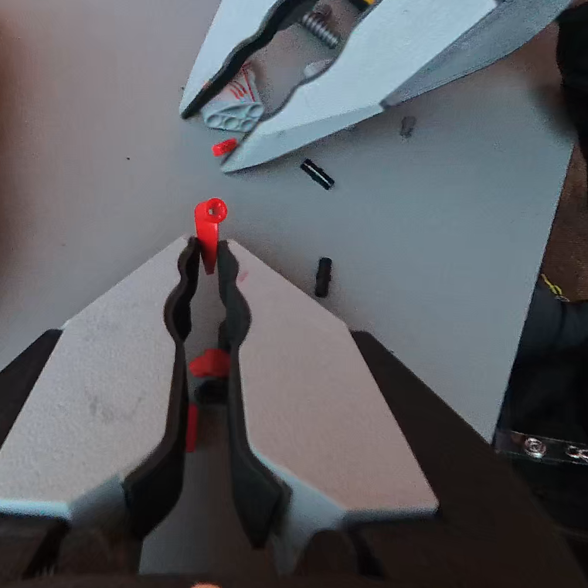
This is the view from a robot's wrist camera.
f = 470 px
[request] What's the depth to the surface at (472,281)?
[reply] Around 235mm.
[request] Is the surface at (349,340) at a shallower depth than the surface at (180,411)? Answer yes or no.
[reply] No
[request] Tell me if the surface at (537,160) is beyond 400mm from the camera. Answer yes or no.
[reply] No
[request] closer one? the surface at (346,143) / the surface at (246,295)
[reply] Going with the surface at (246,295).
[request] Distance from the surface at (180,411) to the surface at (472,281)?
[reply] Somewhere around 188mm.
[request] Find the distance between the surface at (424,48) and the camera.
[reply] 157mm.
